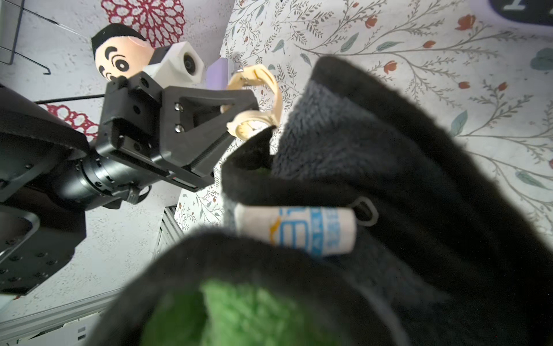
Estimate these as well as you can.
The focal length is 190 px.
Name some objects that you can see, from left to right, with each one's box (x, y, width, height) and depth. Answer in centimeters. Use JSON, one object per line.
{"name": "red lace doily", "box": [44, 104, 54, 38], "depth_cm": 44.2}
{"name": "cartoon head figure", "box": [91, 23, 63, 57], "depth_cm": 35.6}
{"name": "red lace doily", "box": [101, 0, 84, 48], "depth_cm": 47.7}
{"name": "white camera", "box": [143, 42, 62, 46], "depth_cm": 19.4}

